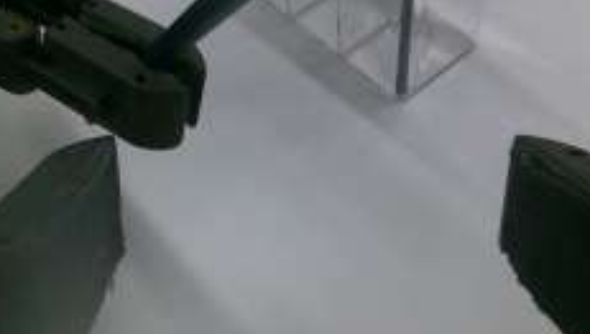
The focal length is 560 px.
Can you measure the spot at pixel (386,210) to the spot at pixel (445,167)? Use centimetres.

3.4 cm

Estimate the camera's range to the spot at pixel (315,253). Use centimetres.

23.4 cm

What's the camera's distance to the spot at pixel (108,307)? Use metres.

0.230 m

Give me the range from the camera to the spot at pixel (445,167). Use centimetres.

25.0 cm

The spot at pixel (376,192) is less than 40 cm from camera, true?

yes

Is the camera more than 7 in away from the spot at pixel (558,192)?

no

